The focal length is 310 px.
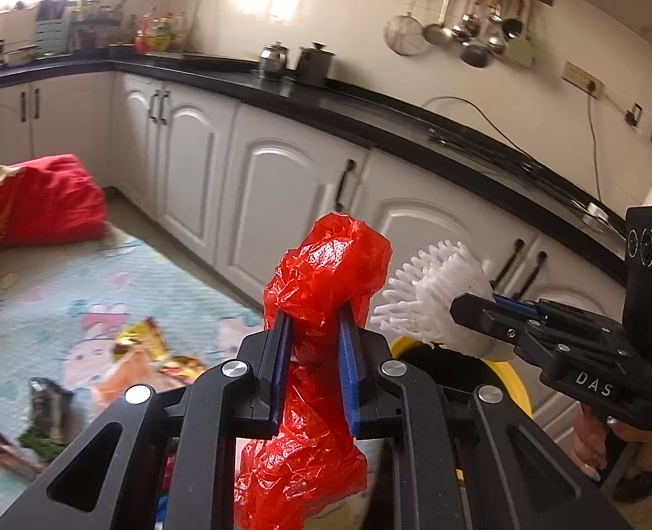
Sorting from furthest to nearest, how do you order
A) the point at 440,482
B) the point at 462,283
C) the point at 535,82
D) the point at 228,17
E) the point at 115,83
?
the point at 228,17, the point at 115,83, the point at 535,82, the point at 462,283, the point at 440,482

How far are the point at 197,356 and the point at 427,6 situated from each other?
1.26 m

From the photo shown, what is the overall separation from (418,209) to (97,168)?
1432 millimetres

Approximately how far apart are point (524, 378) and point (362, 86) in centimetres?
113.3

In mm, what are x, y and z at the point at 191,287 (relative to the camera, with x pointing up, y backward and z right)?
(-30, -358, -163)

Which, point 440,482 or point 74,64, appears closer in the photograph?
point 440,482

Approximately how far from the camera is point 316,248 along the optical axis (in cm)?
11.5

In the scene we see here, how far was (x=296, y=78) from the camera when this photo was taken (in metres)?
1.02

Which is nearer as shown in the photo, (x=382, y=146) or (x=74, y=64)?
(x=382, y=146)

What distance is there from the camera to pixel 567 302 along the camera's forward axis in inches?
20.88

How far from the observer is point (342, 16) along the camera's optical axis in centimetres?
97.2

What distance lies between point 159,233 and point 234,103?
742 mm

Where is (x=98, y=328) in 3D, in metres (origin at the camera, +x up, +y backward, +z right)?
(-0.073, -0.262, -0.236)

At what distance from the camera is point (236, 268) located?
100.8cm

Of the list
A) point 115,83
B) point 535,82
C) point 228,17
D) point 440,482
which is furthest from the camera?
point 228,17

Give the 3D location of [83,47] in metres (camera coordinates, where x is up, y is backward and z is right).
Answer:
(1.126, -0.983, -1.291)

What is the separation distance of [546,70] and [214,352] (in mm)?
1224

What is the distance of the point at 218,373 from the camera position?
7.9cm

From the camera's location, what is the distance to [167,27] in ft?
3.83

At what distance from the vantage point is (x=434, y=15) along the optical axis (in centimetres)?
81.8

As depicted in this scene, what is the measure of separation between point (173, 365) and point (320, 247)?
0.21 meters

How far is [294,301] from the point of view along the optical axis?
0.11 m

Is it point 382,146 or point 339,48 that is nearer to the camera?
point 382,146
